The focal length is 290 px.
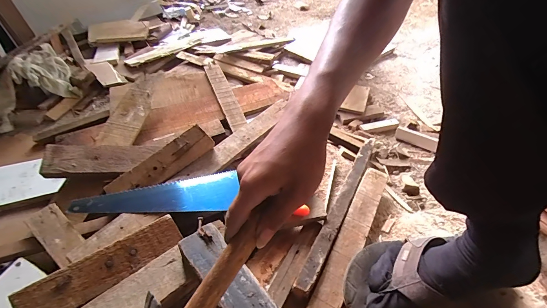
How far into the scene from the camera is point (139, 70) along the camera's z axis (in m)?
0.981

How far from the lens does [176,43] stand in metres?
1.138

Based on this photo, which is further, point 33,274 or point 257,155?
point 33,274

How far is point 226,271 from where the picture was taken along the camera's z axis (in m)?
0.274

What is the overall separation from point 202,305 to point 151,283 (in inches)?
7.21

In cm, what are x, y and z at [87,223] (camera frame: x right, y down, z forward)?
(-32.3, 12.1, 50.9)

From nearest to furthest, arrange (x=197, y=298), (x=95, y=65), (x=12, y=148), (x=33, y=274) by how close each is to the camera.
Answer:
(x=197, y=298)
(x=33, y=274)
(x=12, y=148)
(x=95, y=65)

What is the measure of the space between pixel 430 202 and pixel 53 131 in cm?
91.8

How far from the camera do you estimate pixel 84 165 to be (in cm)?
57.3

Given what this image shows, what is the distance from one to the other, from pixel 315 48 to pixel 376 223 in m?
0.952

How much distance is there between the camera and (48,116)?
2.694 feet

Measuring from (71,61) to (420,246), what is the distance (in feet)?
3.816

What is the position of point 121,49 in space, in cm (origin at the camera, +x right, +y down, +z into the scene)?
(-55.8, -38.5, 107.9)

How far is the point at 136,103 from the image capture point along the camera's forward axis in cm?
70.8

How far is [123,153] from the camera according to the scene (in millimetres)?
599

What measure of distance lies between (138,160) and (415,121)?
71.0 centimetres

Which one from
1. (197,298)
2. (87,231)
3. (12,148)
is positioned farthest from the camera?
(12,148)

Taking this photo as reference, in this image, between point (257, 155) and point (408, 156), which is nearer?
point (257, 155)

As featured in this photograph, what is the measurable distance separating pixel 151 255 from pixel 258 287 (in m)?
0.177

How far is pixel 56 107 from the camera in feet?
2.748

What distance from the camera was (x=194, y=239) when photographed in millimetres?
418

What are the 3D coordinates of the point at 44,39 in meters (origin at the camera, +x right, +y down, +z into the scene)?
(-0.696, -0.347, 0.893)
